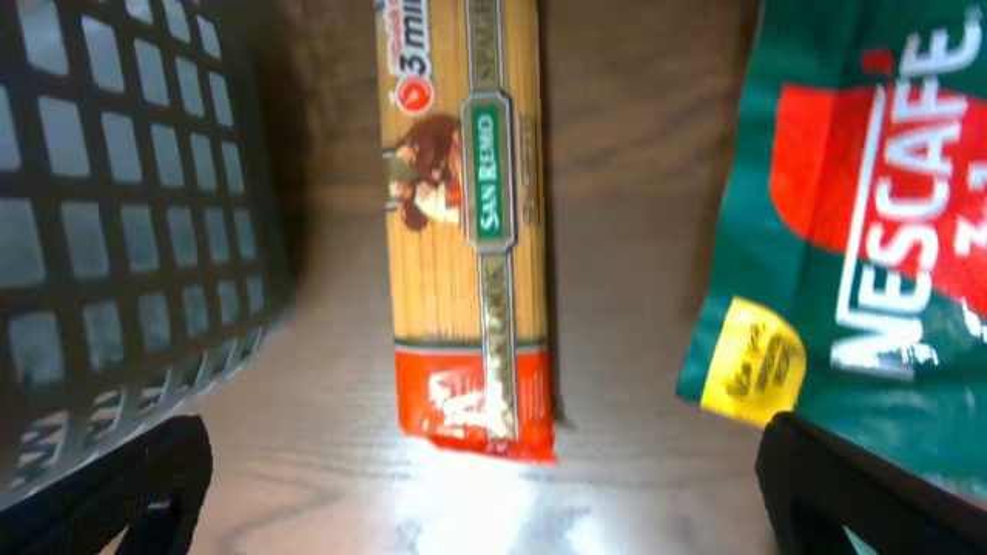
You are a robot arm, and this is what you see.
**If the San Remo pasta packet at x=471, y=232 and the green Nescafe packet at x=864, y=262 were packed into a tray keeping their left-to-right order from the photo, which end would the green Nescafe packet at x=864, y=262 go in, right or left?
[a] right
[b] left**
a

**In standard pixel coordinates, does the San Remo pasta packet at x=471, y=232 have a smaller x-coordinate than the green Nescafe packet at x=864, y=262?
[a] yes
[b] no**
a

